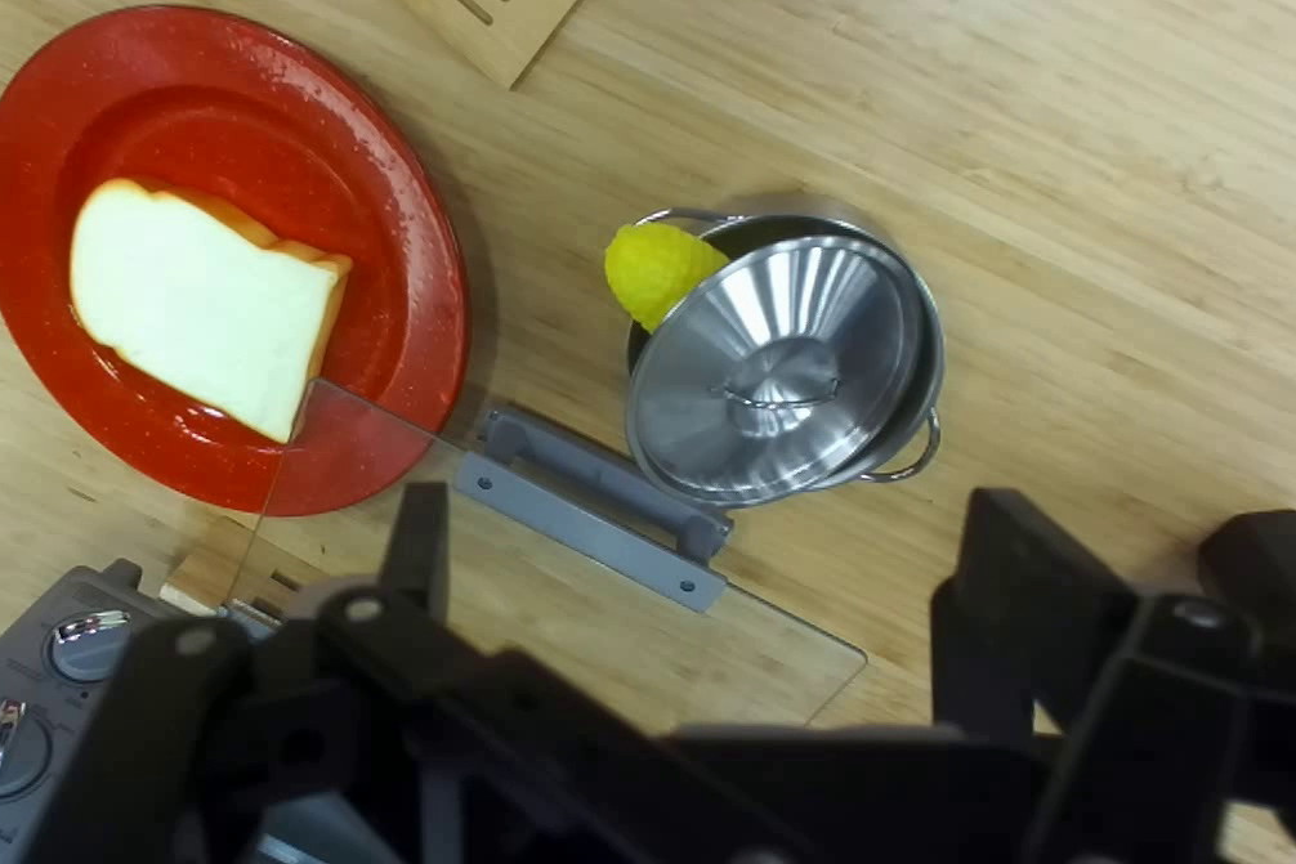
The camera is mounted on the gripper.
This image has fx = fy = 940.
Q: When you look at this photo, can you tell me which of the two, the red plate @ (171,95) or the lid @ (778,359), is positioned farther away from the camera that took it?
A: The red plate.
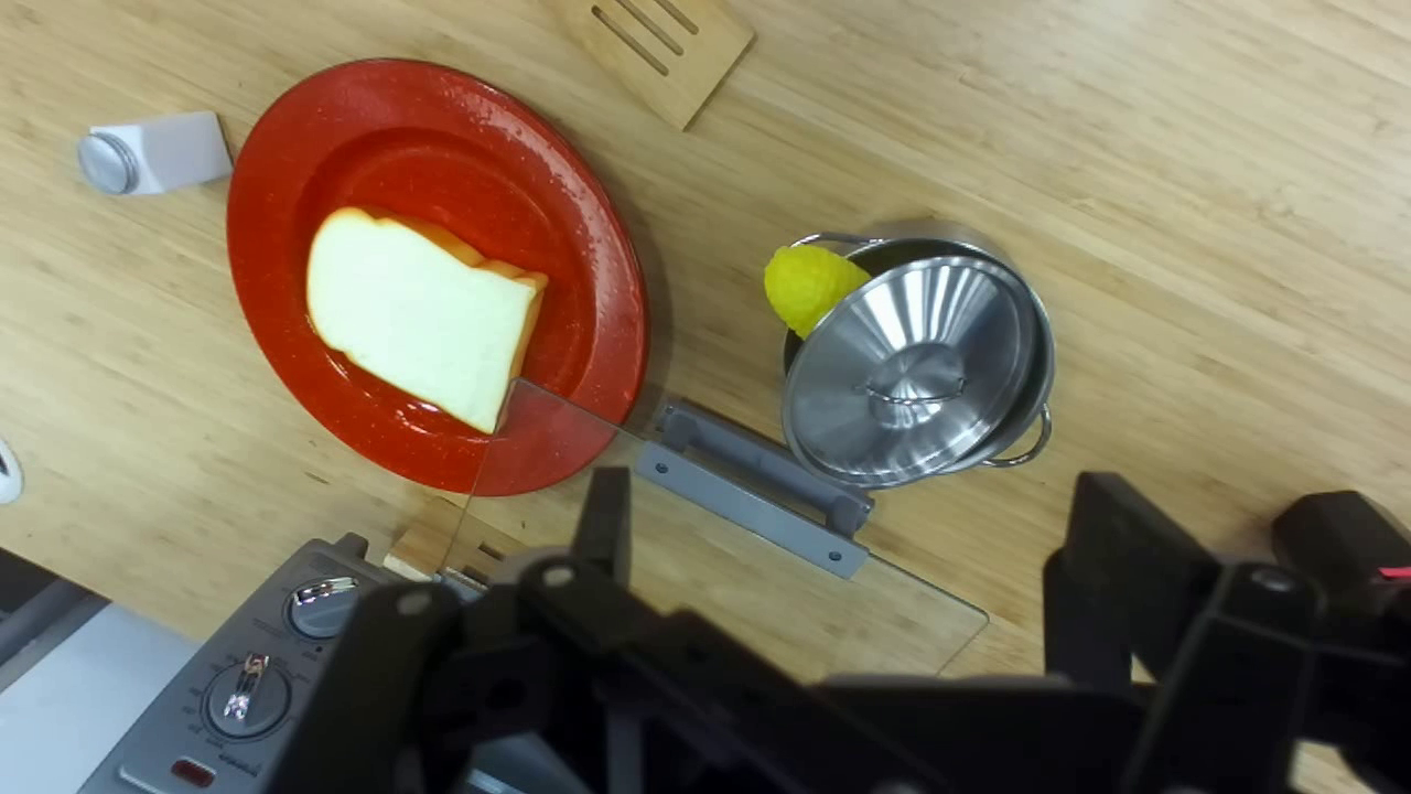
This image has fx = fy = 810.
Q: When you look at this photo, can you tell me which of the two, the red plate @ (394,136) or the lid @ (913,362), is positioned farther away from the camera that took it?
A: The red plate.
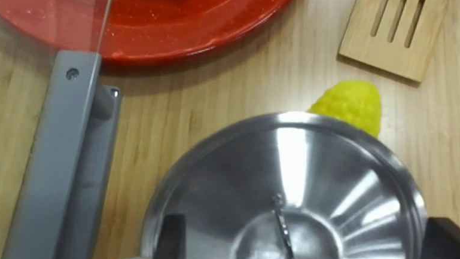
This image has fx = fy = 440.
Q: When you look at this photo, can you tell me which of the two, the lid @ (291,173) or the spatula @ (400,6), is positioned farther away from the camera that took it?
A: The spatula.
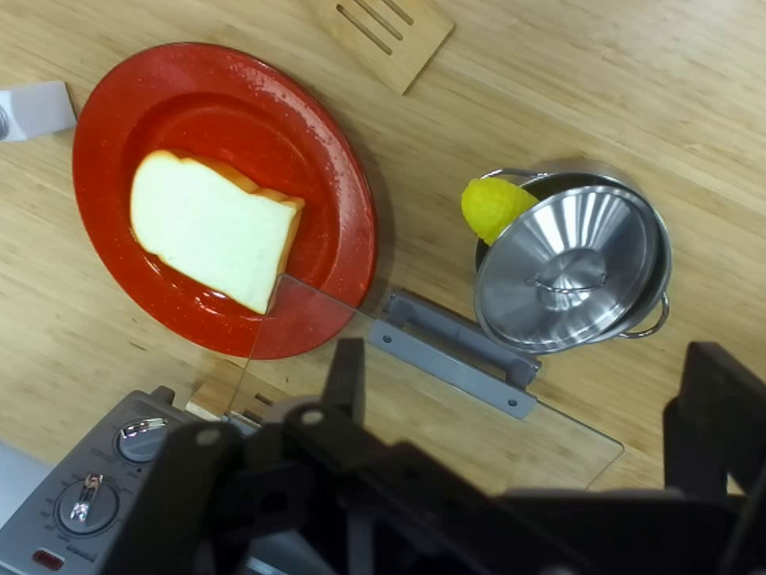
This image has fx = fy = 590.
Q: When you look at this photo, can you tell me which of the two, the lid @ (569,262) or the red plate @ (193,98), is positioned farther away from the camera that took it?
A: The red plate.
